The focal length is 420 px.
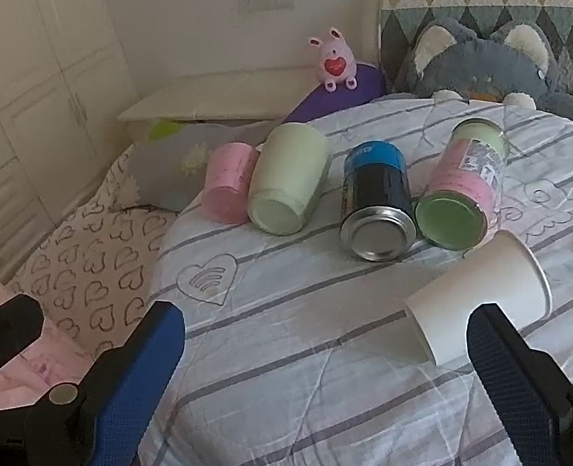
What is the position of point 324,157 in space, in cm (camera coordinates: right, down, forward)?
(4.1, -8.1, 44.9)

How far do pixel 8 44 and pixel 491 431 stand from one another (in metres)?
2.070

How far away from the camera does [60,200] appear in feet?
6.115

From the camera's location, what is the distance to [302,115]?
994 millimetres

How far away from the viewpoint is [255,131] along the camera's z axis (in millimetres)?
1245

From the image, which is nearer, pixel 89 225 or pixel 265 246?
pixel 265 246

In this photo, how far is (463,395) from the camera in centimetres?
25.2

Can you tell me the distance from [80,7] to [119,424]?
2241 millimetres

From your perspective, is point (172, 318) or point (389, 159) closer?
point (172, 318)

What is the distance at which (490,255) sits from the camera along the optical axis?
0.259 meters

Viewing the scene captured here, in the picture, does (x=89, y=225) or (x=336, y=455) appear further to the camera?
(x=89, y=225)

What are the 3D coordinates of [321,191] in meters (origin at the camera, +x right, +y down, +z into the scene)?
(0.037, -0.043, 0.442)

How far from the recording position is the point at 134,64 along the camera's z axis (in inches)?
79.86

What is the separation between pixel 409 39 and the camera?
42.70 inches

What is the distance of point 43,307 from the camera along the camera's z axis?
1.126m

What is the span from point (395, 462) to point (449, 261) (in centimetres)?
18.8

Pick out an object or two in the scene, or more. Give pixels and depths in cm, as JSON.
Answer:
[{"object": "pale green cup", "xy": [288, 178], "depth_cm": 40.9}, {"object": "green-ended jar", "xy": [457, 195], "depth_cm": 32.5}, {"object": "dark can", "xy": [377, 202], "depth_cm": 34.3}, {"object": "white cup", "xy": [494, 279], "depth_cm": 24.8}, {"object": "pink cup", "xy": [230, 182], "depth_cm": 44.0}]

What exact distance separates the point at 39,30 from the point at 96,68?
1.306 ft
